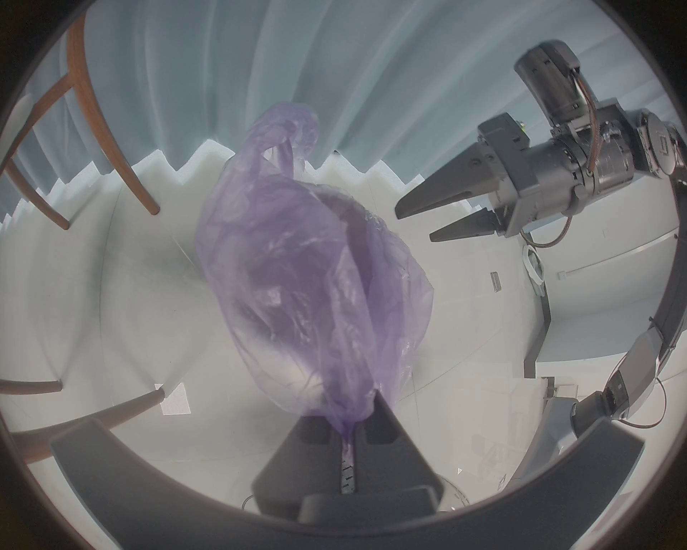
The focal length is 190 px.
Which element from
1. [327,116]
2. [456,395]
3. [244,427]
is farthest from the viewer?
[456,395]

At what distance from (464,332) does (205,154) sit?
3.629 feet

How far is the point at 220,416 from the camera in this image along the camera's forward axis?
11.15 inches

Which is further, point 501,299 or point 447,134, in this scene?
point 501,299

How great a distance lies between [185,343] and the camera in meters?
0.297

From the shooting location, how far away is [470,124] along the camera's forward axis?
38.1 centimetres

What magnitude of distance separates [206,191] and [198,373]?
43.1cm

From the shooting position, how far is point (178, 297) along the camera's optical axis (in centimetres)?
31.2

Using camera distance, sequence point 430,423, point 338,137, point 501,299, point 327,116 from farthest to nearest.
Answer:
point 501,299
point 430,423
point 338,137
point 327,116

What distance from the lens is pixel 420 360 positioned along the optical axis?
0.537m

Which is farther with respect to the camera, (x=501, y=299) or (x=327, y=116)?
(x=501, y=299)

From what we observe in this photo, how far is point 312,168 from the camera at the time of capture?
53.4 cm

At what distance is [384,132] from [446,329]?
0.683 m

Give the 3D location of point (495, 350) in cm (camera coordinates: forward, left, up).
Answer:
(76.9, -80.2, -39.8)

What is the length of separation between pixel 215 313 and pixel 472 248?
1.093 metres

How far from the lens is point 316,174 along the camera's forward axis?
54.0cm

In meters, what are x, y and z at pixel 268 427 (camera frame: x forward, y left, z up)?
(0.316, 0.162, -0.330)

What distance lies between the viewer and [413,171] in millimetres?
608

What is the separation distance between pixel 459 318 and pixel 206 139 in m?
1.080

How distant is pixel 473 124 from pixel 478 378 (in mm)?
989

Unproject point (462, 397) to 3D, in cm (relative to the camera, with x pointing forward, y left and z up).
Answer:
(59.7, -49.1, -50.3)

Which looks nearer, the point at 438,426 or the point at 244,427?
the point at 244,427

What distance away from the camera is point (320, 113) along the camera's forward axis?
1.181ft
